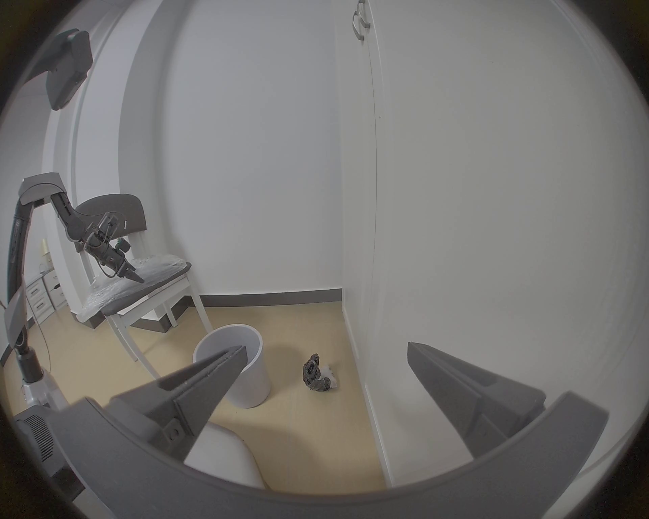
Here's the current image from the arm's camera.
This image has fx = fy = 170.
(1) Give me the difference in range between the surface at (x=195, y=128) and the surface at (x=366, y=365), the first being farther. Give it in millimeters. A rough figure will do. Use a full sentence.
Solution: How much farther the surface at (x=195, y=128) is than the surface at (x=366, y=365) from the camera: 233 millimetres.
(2) How far is it from the surface at (x=335, y=364) over to the surface at (x=195, y=128)? Give it in millimeters. A rough figure will do. Use a full sentence.
Solution: Taking depth into account, the surface at (x=335, y=364) and the surface at (x=195, y=128) are 1376 millimetres apart.
(3) From where the camera sits, does the surface at (x=456, y=170) lie nearer than the surface at (x=335, y=364)? (Y/N)
Solution: Y
(4) Camera-to-surface at (x=306, y=353) range? Give it in millimeters. A rough figure will do. Use a full sentence.
Solution: The camera is separated from the surface at (x=306, y=353) by 729 millimetres.
(5) How much distance lies between the surface at (x=273, y=114) and the surface at (x=366, y=365), point to point? Give it in millimeters. A rough figure will do. Use a full sentence.
Solution: The actual distance between the surface at (x=273, y=114) and the surface at (x=366, y=365) is close to 1117 millimetres.
(6) Is the separation between the surface at (x=273, y=114) and the camera under 430 millimetres? (Y/N)
Solution: N
